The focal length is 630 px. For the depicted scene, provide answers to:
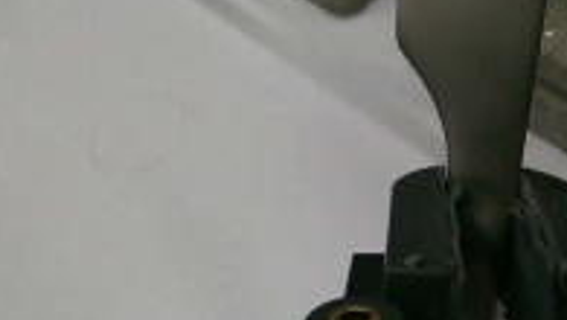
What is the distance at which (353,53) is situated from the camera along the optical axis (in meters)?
0.26

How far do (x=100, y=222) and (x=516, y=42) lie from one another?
0.20 m

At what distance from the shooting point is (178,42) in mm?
295

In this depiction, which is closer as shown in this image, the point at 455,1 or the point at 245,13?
the point at 455,1

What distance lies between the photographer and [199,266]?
0.23m

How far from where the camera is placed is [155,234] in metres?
0.24

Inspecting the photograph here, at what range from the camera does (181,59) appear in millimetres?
288

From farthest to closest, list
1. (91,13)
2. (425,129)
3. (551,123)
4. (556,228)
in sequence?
1. (91,13)
2. (425,129)
3. (551,123)
4. (556,228)

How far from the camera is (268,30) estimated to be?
0.28 meters

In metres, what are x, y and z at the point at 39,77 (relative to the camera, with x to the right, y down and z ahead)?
(-0.104, -0.036, 0.305)

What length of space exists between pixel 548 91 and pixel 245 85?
4.92 inches

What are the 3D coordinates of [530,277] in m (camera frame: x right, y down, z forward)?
(0.033, 0.016, 0.079)

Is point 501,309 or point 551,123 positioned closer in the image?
point 501,309

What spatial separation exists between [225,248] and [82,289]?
0.05 metres

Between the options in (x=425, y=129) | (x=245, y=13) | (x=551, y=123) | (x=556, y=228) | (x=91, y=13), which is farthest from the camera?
(x=91, y=13)

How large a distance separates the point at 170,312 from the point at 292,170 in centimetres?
6.5

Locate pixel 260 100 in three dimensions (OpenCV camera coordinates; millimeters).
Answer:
(-8, -24, 262)

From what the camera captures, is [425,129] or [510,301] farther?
[425,129]

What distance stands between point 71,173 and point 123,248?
0.151 feet

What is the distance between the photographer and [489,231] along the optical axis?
91mm

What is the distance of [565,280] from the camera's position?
0.07m

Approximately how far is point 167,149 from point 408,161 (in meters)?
0.10

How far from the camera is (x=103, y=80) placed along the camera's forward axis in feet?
0.96
